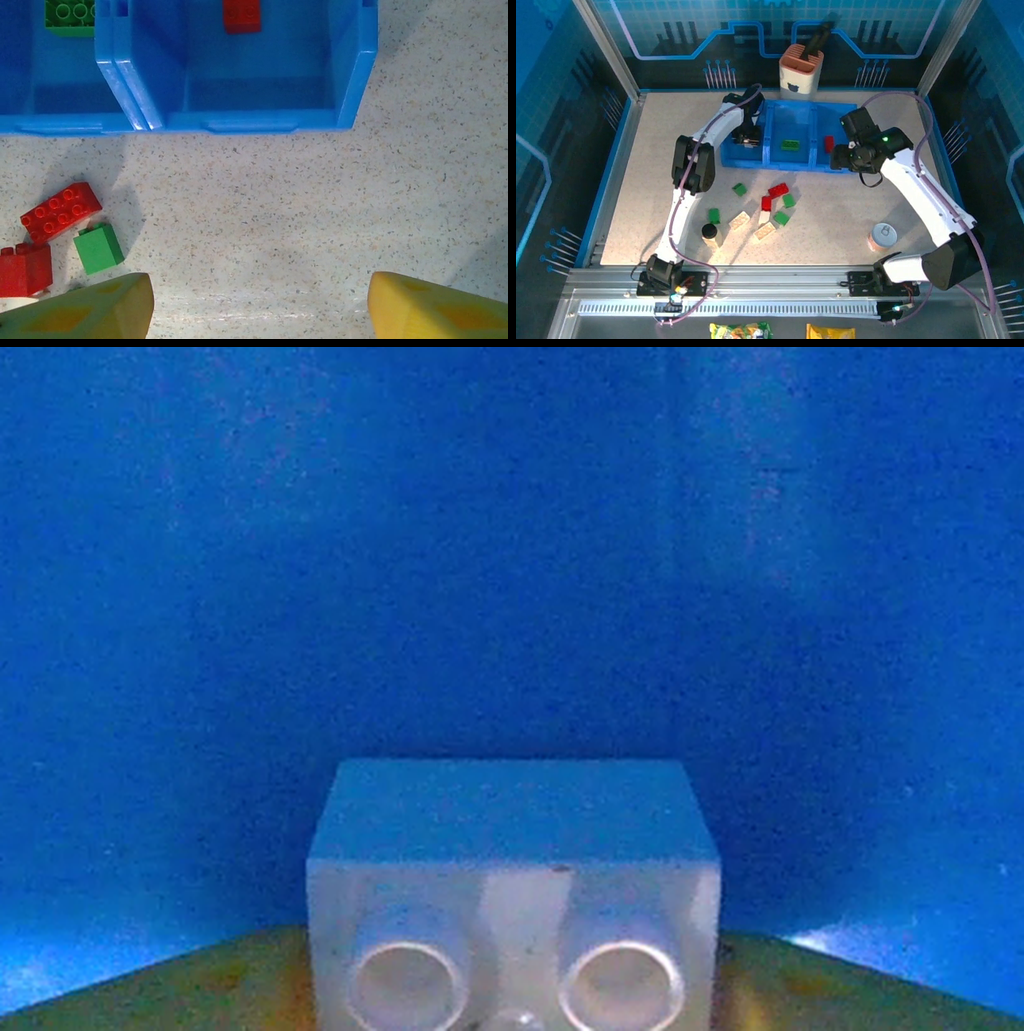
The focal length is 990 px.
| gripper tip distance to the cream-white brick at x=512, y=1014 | 0.5 inches |
